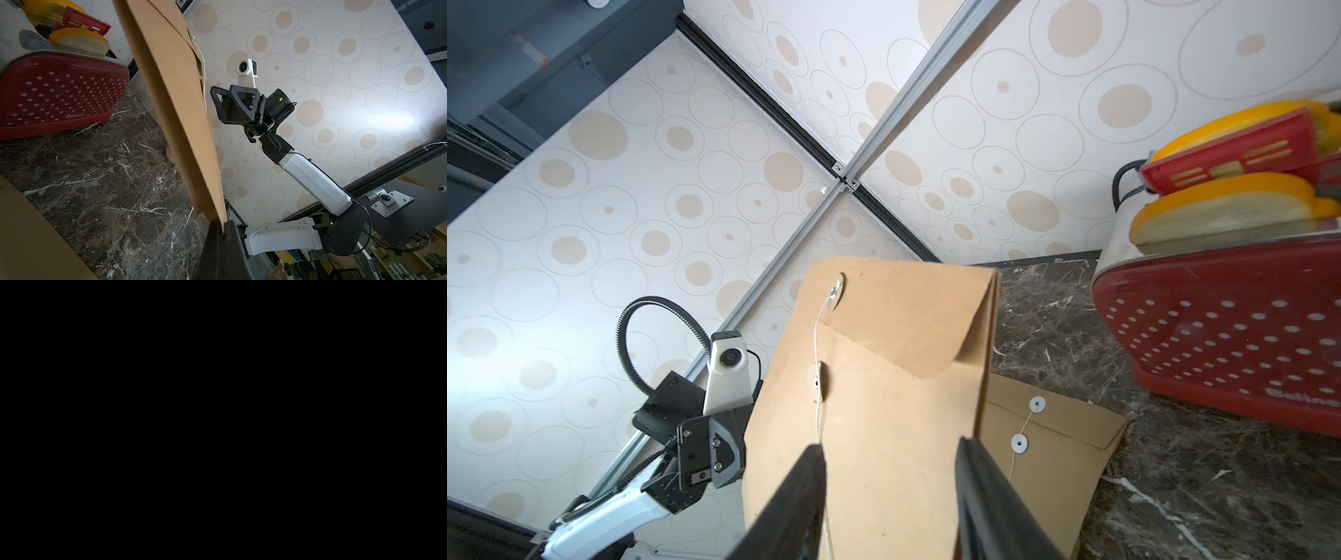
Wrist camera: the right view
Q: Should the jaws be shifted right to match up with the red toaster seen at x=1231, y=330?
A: yes
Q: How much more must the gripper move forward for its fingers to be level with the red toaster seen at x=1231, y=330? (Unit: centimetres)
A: approx. 13.6 centimetres
